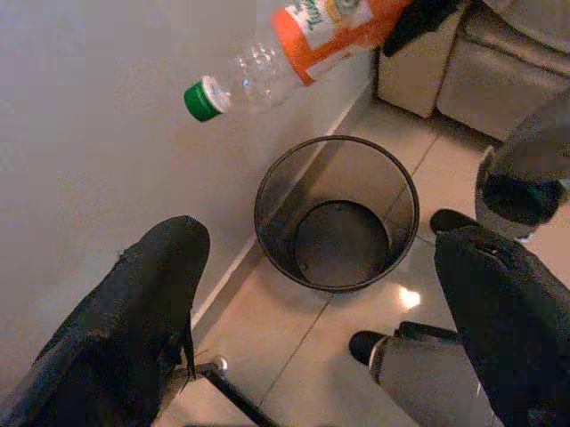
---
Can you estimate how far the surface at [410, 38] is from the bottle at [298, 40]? 0.081 meters
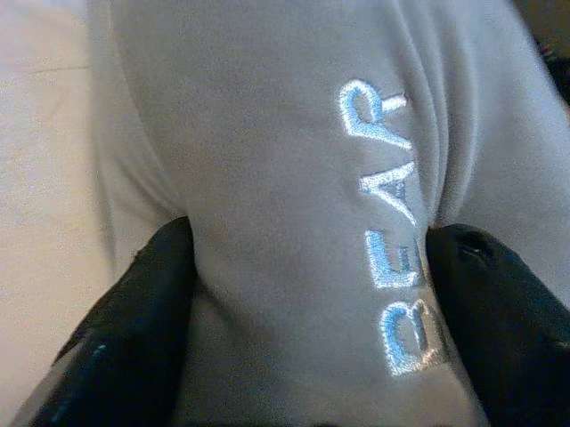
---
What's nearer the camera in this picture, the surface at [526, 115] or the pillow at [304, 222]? the pillow at [304, 222]
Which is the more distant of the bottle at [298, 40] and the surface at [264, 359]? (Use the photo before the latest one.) the surface at [264, 359]
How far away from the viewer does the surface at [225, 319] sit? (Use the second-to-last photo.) 0.749 meters
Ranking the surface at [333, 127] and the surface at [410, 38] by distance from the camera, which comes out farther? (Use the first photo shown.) the surface at [333, 127]
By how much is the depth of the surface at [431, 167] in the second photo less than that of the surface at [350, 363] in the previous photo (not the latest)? 0.600 meters
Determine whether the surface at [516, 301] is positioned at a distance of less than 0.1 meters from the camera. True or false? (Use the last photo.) true
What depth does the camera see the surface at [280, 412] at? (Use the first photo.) 0.693 meters
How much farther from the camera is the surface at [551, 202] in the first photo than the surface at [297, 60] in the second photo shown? 0.323 meters
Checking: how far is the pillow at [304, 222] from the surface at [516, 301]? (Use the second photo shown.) 0.042 meters
